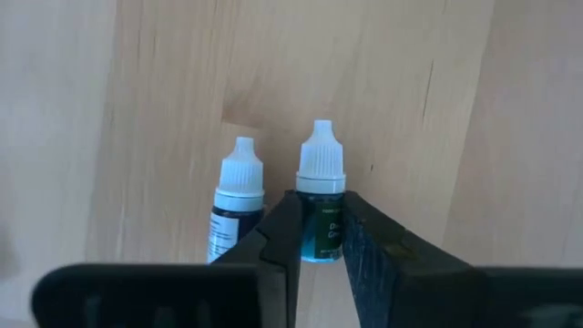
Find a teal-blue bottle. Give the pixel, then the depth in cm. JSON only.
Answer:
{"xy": [321, 205], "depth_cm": 9.7}

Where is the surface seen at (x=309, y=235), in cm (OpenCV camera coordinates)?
(0.6, 2.3, 9.7)

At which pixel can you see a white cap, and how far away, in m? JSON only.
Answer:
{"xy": [236, 205], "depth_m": 0.100}

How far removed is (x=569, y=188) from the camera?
0.374 feet

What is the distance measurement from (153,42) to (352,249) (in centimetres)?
10.6

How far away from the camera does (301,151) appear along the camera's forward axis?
10.4 centimetres

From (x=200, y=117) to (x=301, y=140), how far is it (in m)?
0.04

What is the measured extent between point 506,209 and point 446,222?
0.02 m

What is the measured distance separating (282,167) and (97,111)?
77 mm

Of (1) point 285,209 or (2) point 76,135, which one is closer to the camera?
(1) point 285,209

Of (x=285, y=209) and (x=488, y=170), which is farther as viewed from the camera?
(x=488, y=170)

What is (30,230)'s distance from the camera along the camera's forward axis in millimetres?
120

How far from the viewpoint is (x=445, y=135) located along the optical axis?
114 millimetres

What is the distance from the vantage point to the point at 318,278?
118mm

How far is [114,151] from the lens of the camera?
0.12 metres

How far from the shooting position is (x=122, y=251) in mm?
120

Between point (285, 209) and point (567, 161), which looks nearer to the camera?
point (285, 209)

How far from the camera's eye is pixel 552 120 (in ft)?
0.37

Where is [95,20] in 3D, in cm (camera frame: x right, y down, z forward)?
(-7.6, -5.6, 11.5)
